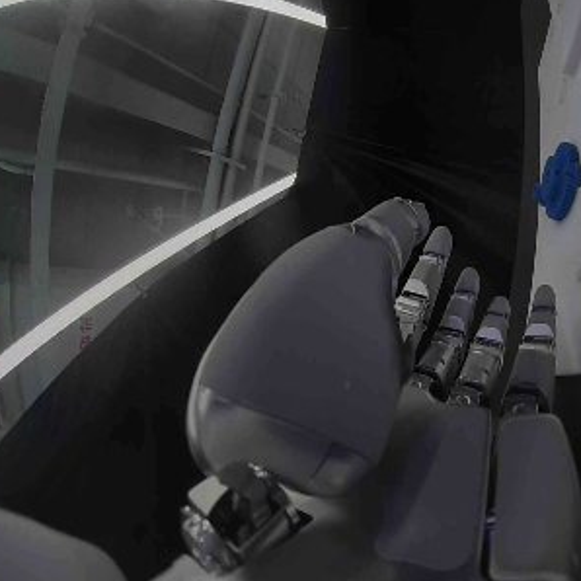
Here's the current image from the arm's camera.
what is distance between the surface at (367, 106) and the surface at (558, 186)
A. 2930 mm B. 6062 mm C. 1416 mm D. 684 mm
C
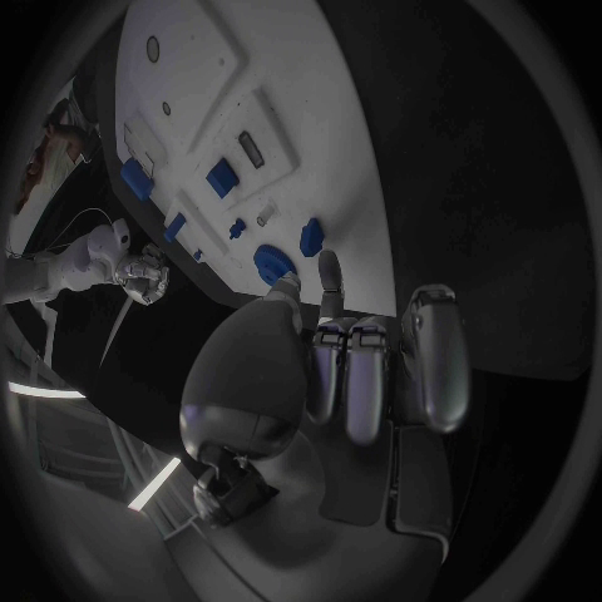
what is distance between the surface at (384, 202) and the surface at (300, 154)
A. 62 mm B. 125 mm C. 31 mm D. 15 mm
A
